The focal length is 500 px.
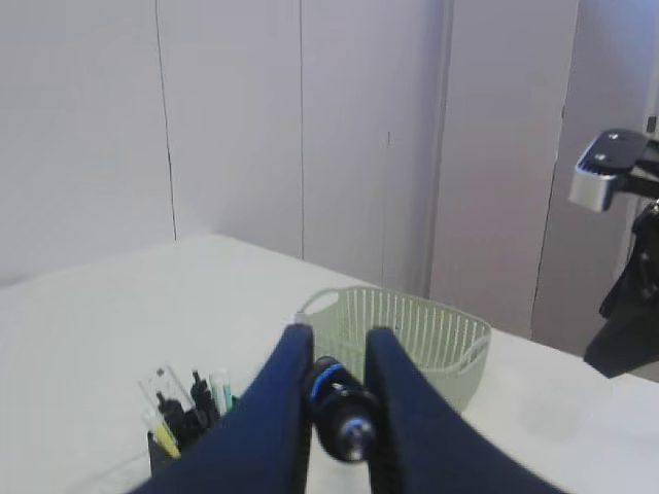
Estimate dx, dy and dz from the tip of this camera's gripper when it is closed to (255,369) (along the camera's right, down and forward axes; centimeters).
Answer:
(-9.7, 14.4, 53.0)

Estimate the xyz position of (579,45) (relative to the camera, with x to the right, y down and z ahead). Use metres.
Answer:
(0.750, -0.555, 1.540)

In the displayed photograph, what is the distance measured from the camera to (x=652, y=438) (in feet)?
1.76

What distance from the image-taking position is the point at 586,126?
157.0cm

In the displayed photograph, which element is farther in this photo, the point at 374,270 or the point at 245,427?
the point at 374,270

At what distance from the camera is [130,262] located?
3.324 feet

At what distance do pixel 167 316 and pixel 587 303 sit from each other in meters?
1.39

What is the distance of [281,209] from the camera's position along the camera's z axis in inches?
53.11

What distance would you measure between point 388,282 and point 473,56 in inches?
32.31

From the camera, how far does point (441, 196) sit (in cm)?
187.2

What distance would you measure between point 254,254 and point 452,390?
0.64 m

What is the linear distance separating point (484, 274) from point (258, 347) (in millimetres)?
1333

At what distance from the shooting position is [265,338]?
28.79 inches

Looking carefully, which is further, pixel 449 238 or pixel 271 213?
pixel 449 238

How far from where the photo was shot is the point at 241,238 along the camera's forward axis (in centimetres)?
127.3

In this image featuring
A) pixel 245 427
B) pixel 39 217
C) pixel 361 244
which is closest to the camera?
pixel 245 427

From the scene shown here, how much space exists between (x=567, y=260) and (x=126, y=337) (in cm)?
142.3

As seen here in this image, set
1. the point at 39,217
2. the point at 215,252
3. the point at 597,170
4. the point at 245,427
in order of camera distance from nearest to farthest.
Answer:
the point at 245,427 → the point at 597,170 → the point at 39,217 → the point at 215,252

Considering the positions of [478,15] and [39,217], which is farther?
[478,15]

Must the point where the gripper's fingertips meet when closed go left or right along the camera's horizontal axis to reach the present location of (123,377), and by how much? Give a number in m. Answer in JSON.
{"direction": "left", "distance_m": 0.259}

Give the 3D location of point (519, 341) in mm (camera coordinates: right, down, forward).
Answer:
(273, 160, 734)

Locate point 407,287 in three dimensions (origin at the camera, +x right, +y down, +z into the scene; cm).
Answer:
(29.3, 21.9, 192.1)

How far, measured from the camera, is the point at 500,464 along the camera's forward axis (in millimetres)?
68

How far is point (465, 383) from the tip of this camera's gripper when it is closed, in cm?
44.8

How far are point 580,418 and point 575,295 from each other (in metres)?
1.23

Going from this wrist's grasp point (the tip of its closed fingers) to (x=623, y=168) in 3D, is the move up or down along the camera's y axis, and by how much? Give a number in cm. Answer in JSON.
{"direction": "up", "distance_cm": 6.8}

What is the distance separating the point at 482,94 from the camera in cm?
171.1
